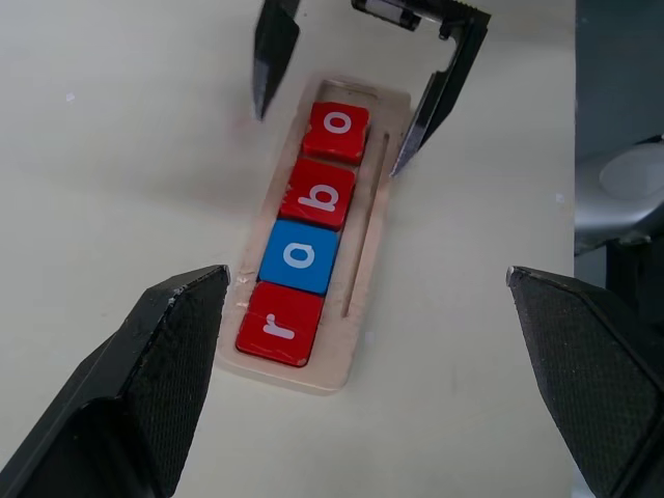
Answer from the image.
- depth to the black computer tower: Black computer tower not found.
- nearer item, the point at [184, 190] vs the point at [399, 374]: The point at [399, 374].
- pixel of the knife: Not in the image.
